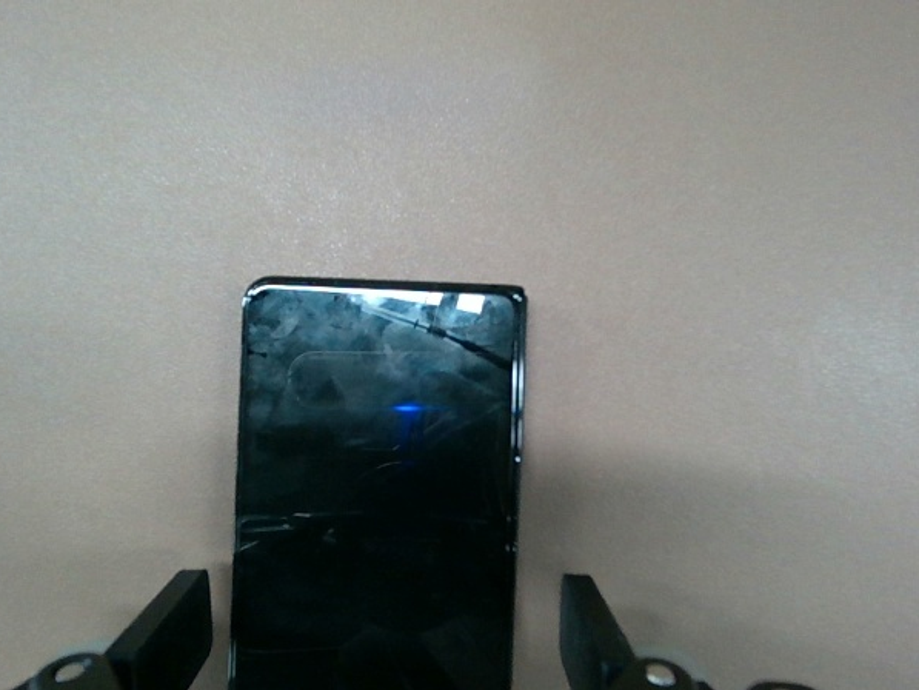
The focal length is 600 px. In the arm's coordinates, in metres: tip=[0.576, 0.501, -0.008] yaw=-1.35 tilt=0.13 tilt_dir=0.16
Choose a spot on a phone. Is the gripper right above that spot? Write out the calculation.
Phone: pixel (377, 509)
Spot straight below the gripper: (390, 589)
Error right in the picture ≈ -0.003 m
Error up in the picture ≈ 0.024 m
Picture right, in the arm's axes = (cos(yaw), sin(yaw)) = (cos(-1.35), sin(-1.35)) = (0.219, -0.976)
Picture up, in the arm's axes = (-sin(yaw), cos(yaw)) = (0.976, 0.219)
Move = error right × picture right + error up × picture up = -0.003 × (0.219, -0.976) + 0.024 × (0.976, 0.219) = (0.023, 0.008) m
Goal = tip + move = (0.576, 0.501) + (0.023, 0.008) = (0.599, 0.509) m
Distance to move = √(0.023² + 0.008²) = 0.024 m
Lined up (within 0.02 m)? 0.024 ≥ 0.02, so no
